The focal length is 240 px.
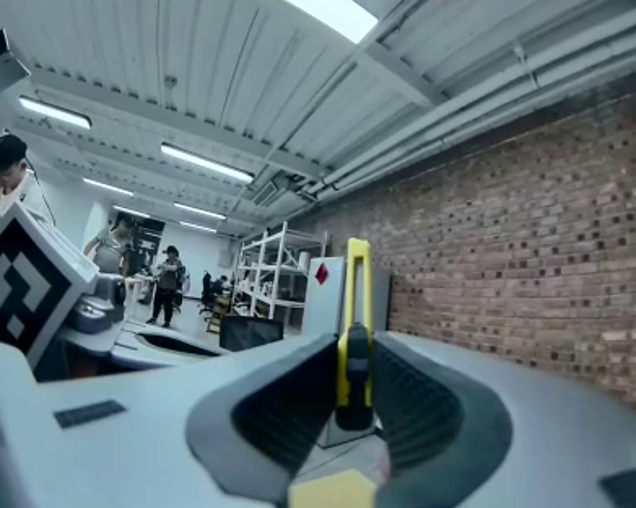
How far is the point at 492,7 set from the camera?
2.408 feet

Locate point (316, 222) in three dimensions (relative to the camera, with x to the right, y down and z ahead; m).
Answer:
(-0.030, -0.474, 3.712)

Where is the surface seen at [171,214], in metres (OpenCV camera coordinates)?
(-3.087, -0.739, 4.863)

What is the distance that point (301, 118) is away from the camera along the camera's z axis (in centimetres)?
214.0

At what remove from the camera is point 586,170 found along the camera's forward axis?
0.809 metres

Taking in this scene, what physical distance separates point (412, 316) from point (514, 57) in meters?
2.079

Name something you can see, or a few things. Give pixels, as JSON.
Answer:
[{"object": "yellow utility knife", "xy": [352, 326]}]

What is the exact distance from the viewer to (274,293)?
112.26 inches

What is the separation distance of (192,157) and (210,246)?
10.061 feet

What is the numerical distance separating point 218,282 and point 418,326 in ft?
15.454

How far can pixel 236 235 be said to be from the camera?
551.6 cm

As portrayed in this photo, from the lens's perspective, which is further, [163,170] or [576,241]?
[163,170]

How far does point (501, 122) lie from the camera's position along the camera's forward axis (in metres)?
1.271

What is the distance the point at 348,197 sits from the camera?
118.59 inches

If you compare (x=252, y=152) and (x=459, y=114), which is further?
(x=252, y=152)

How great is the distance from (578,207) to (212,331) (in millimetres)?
5438

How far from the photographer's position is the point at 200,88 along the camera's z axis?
6.338ft

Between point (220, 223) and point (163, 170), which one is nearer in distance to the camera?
point (163, 170)
